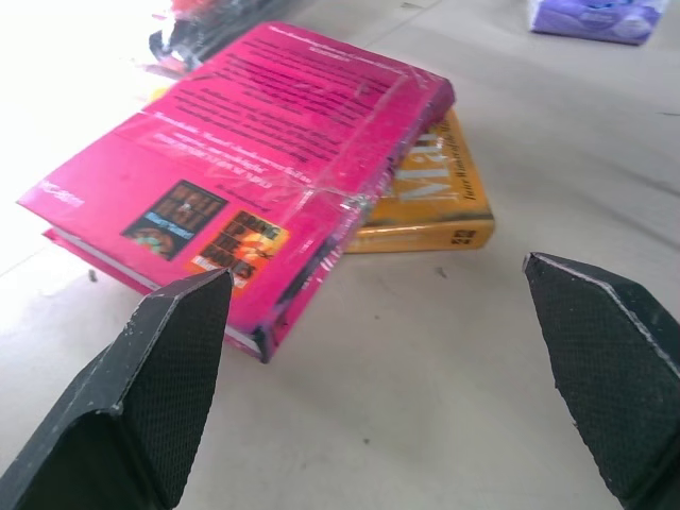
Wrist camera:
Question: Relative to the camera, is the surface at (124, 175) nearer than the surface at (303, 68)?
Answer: yes

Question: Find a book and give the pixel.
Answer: (256, 180)

